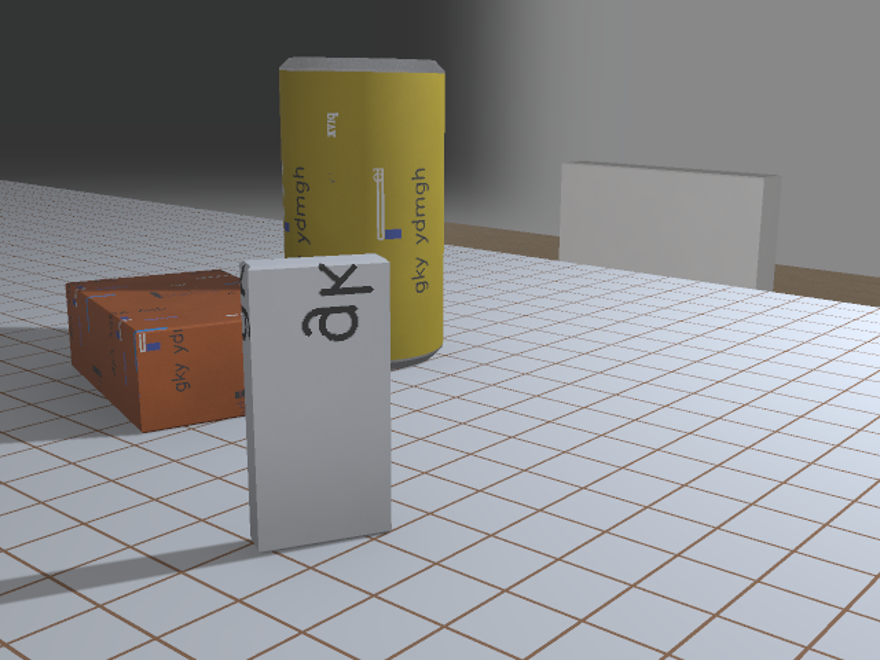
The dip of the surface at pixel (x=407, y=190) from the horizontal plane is 90 deg.
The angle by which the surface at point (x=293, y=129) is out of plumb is 0 deg.
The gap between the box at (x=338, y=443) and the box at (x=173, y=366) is 0.09 m.
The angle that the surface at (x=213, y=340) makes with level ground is 90 deg.
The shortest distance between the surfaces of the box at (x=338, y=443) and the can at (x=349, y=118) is 0.14 m.
